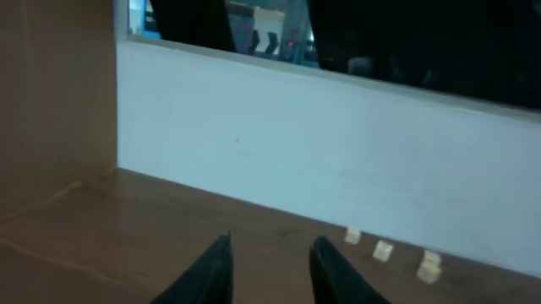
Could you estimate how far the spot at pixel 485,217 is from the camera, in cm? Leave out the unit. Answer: 64.5
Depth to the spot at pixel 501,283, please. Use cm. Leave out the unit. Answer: 61.2
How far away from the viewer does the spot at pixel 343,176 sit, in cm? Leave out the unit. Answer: 67.8
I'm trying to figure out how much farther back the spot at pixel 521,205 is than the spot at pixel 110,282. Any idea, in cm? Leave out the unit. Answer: 18.0
